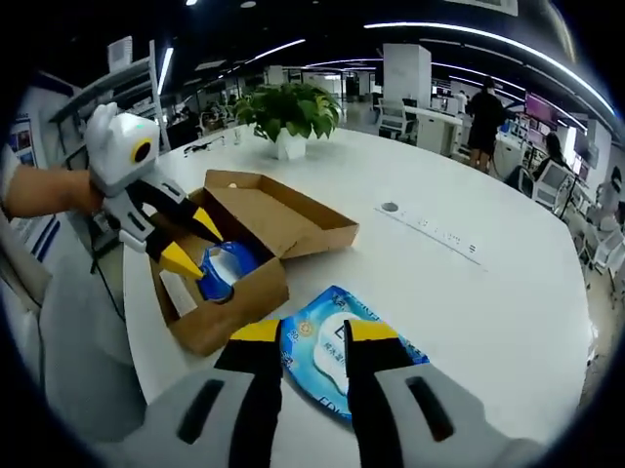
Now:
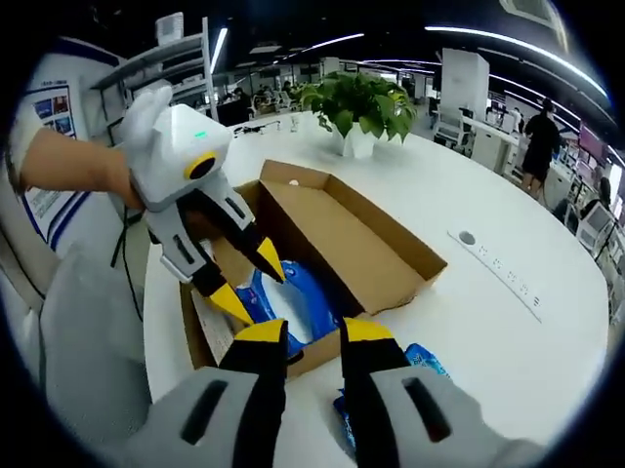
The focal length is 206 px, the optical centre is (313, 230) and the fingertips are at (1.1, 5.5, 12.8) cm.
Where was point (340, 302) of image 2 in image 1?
[264, 258]
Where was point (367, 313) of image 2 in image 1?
[276, 257]
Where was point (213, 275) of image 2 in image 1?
[161, 236]
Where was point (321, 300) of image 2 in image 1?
[251, 259]
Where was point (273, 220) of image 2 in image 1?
[216, 215]
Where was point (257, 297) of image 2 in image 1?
[208, 270]
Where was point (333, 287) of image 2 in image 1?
[258, 249]
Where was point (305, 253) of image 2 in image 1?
[240, 233]
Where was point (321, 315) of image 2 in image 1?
[250, 268]
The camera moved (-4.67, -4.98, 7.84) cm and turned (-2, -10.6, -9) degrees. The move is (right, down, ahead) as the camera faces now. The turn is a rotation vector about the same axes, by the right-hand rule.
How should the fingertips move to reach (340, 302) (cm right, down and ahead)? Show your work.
Same point in image 1: (264, 258)
Lens distortion: small
With the camera's turn undone = (264, 258) rotated by (2, 10.6, 9) degrees = (300, 245)
Parallax in y = 245 - 302 = -57 px
Pixels from centre = 245 - 230 = 15 px
Depth = (focal length × move down - pixels from centre × move ahead) / parallax = (206 × (-4.98) - 15 × 7.84) / (-57) = (-1025.88 - 117.6) / (-57) = -1143.48 / (-57) = 20.1 cm
Right of the camera ≈ 2.8 cm
Down from the camera ≈ 7.5 cm
From the fingertips = (right, down, depth) - fingertips = (2.8, 7.5, 20.1) - (1.1, 5.5, 12.8) = (1.7, 2.0, 7.3) cm
Between the fingers? no
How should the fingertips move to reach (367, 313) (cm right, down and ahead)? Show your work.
Same point in image 1: (276, 257)
Lens distortion: too large to triangulate
Depth by eye ≈ 15.7 cm
Right of the camera ≈ 4.5 cm
Down from the camera ≈ 6.9 cm
From the fingertips = (right, down, depth) - fingertips = (4.5, 6.9, 15.7) - (1.1, 5.5, 12.8) = (3.4, 1.4, 2.9) cm
Between the fingers? no
